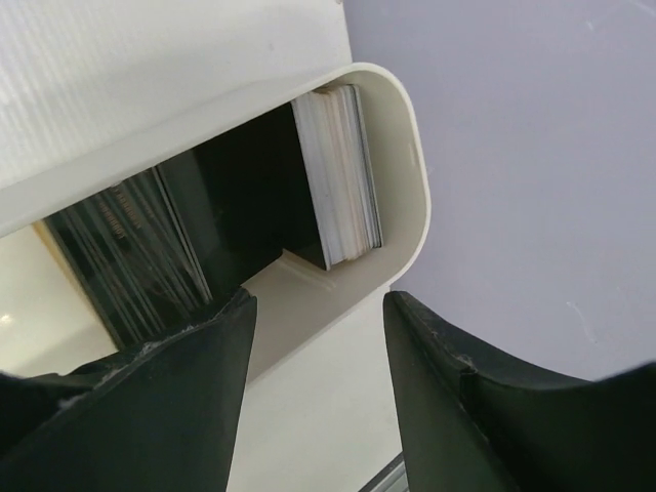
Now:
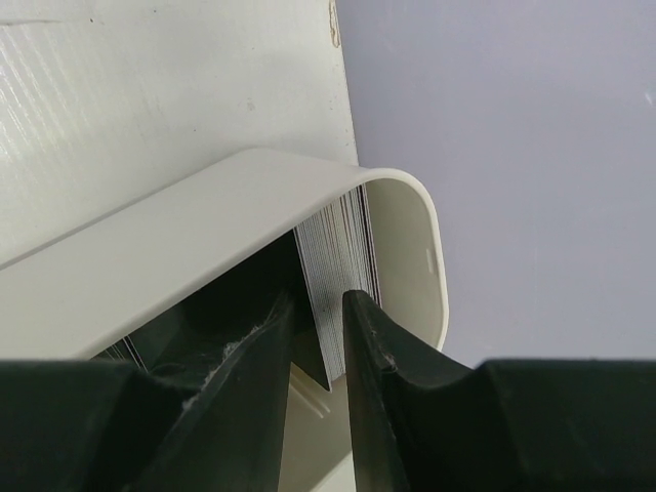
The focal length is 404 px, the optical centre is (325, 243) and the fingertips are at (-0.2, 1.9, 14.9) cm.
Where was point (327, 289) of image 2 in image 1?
[327, 174]
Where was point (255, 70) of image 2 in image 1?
[274, 18]
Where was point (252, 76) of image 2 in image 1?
[272, 23]
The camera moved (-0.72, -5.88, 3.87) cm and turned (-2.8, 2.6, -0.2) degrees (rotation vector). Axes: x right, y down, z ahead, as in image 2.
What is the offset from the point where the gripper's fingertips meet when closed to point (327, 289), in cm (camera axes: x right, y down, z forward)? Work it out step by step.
In image 1: (327, 174)
Lens distortion: small
With the camera's turn undone = (327, 174) rotated by (2.8, -2.6, 0.2) degrees = (309, 153)
Shift in y = 153 - 289 = -136 px
Pixels from centre = 153 - 243 = -90 px
Depth = (focal length * move down - pixels from centre * move ahead) / shift = (404 * (-5.88) - (-90) * 3.87) / (-136) = (-2375.52 - (-348.3)) / (-136) = -2027.22 / (-136) = 14.9 cm
Right of the camera = (x - centre x) * depth / focal length = (327 - 325) * 14.9 / 404 = 0.1 cm
Down from the camera = (y - centre y) * depth / focal length = (289 - 243) * 14.9 / 404 = 1.7 cm
From the fingertips = (right, down, depth) - fingertips = (0.1, 1.7, 14.9) - (-0.2, 1.9, 14.9) = (0.3, -0.2, 0.0) cm
Would the fingertips close on that exact spot? yes
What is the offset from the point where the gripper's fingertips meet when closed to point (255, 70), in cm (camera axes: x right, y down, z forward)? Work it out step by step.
In image 1: (274, 18)
Lens distortion: small
With the camera's turn undone = (274, 18) rotated by (2.8, -2.6, 0.2) degrees = (254, -11)
Shift in y = -11 - 70 = -81 px
Pixels from centre = -11 - 243 = -254 px
Depth = (focal length * move down - pixels from centre * move ahead) / shift = (404 * (-5.88) - (-254) * 3.87) / (-81) = (-2375.52 - (-982.98)) / (-81) = -1392.54 / (-81) = 17.2 cm
Right of the camera = (x - centre x) * depth / focal length = (255 - 325) * 17.2 / 404 = -3.0 cm
Down from the camera = (y - centre y) * depth / focal length = (70 - 243) * 17.2 / 404 = -7.4 cm
From the fingertips = (right, down, depth) - fingertips = (-3.0, -7.4, 17.2) - (-0.2, 1.9, 14.9) = (-2.8, -9.3, 2.3) cm
Would the fingertips close on that exact spot? no
